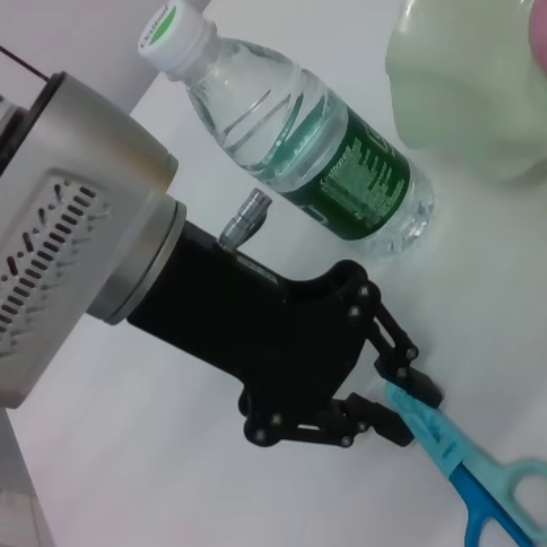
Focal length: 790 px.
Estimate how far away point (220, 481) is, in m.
0.46
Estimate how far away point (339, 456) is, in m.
0.41
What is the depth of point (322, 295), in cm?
33.2
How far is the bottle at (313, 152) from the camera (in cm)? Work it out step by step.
Real size: about 17.8 cm
Edges: (158, 12), (411, 242)
Size in the image = sqrt((411 - 158)^2 + (242 - 12)^2) = 342 px
Depth = focal length * real size / size in the image = 790 * 17.8 / 342 = 41.1 cm
